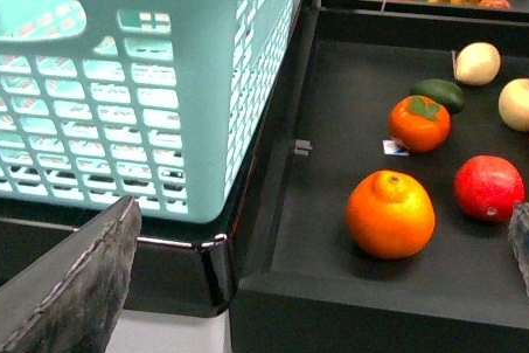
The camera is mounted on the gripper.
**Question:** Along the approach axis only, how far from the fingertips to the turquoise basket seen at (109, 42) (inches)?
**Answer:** about 5.5 inches

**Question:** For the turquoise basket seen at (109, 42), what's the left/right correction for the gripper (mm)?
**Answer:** 94 millimetres left

